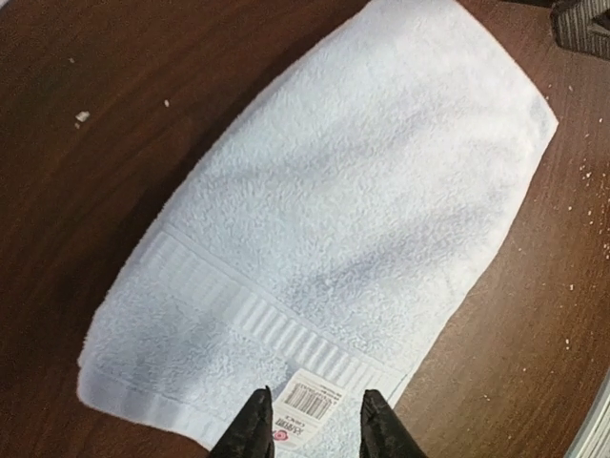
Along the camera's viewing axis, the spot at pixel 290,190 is 15.9 cm out.
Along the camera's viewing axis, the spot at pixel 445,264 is 17.8 cm out.
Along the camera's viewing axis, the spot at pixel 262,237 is 15.5 cm out.
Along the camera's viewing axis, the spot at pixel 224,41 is 17.0 cm out.
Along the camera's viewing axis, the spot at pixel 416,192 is 17.5 cm out.
